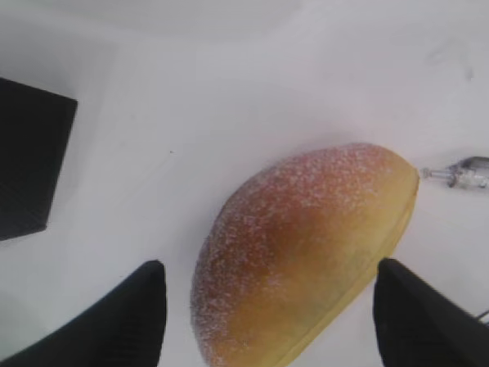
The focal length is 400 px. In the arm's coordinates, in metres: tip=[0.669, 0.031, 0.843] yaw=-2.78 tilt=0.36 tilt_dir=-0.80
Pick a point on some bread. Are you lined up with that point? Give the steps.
Bread: at (297, 242)
Where the gripper would land: (278, 269)
Gap right in the image ≈ 0.007 m
Gap up in the image ≈ 0.009 m
Image right, in the arm's axes = (cos(yaw), sin(yaw)) = (cos(-2.78), sin(-2.78)) = (-0.935, -0.354)
Image up, in the arm's axes = (-sin(yaw), cos(yaw)) = (0.354, -0.935)
Move = gap right × image right + gap up × image up = 0.007 × (-0.935, -0.354) + 0.009 × (0.354, -0.935) = (-0.003, -0.011) m
Target = tip + move = (0.669, 0.031) + (-0.003, -0.011) = (0.666, 0.020) m
Length of the move = √((-0.003)² + (-0.011)²) = 0.011 m
Lined up (within 0.02 m)? 0.011 < 0.02, so yes
